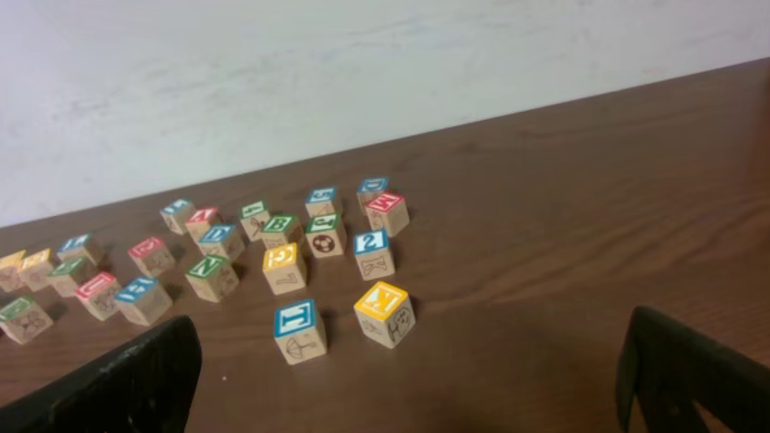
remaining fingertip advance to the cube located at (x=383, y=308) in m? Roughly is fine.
0.16
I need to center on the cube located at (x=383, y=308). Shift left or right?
left
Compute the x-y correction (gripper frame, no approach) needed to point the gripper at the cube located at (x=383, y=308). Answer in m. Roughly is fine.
0.01 to the left and 0.12 down
